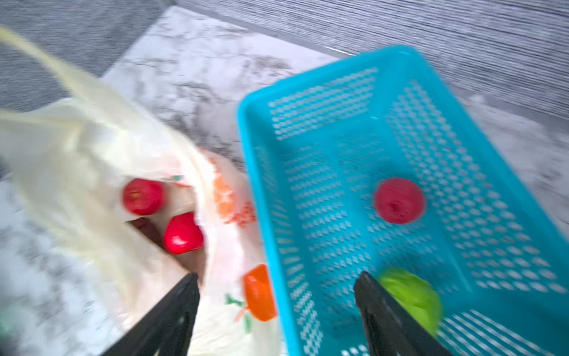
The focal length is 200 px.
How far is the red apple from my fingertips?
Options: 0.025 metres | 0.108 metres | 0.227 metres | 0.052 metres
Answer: 0.227 metres
